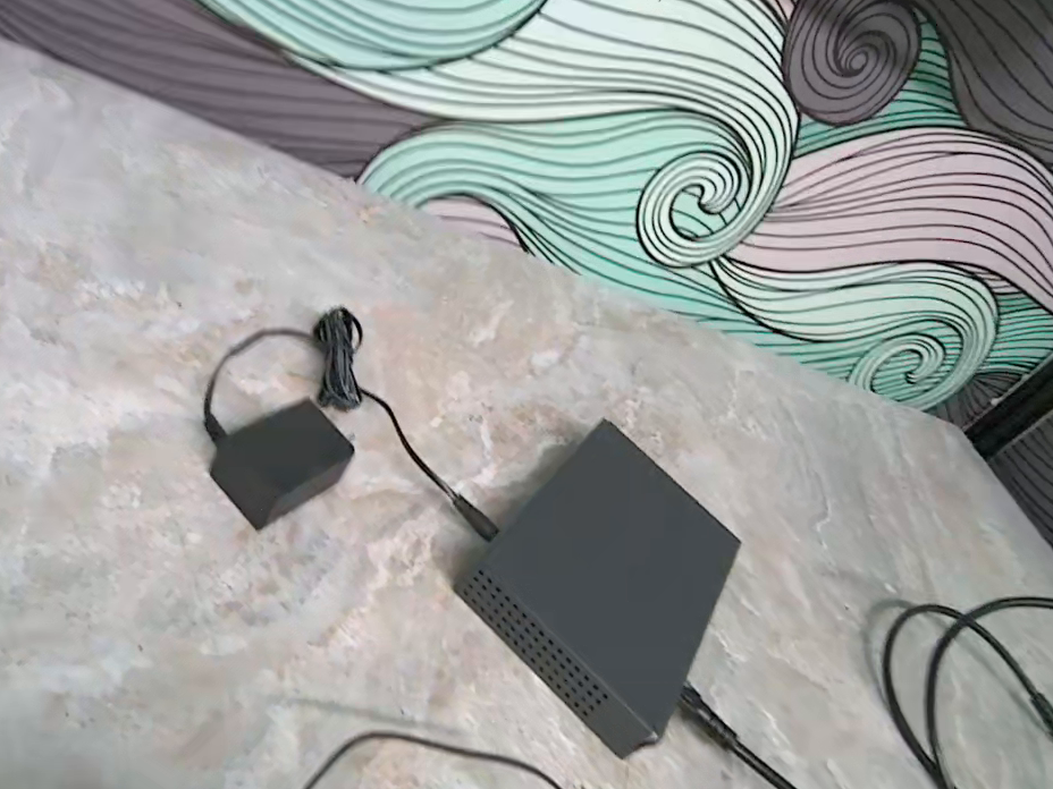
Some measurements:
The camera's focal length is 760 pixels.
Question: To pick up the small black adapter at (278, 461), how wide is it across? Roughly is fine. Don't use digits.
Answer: Fifty-four millimetres.

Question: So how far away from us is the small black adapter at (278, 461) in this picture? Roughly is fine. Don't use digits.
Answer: Three hundred eighteen millimetres.

